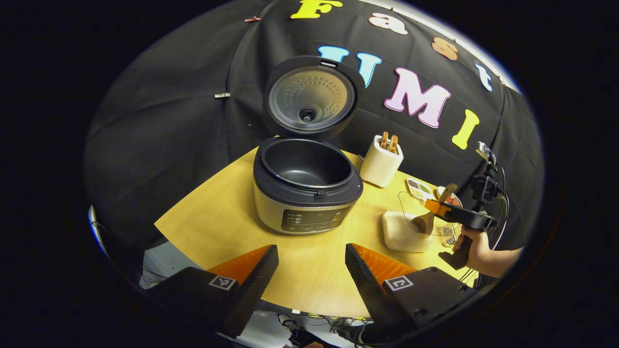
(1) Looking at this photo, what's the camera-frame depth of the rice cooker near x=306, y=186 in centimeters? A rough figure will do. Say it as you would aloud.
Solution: twenty-six centimetres
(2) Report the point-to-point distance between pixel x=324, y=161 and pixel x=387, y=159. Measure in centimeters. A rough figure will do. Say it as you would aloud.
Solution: twenty-five centimetres
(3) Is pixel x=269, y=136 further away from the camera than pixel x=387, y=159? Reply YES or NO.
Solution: YES
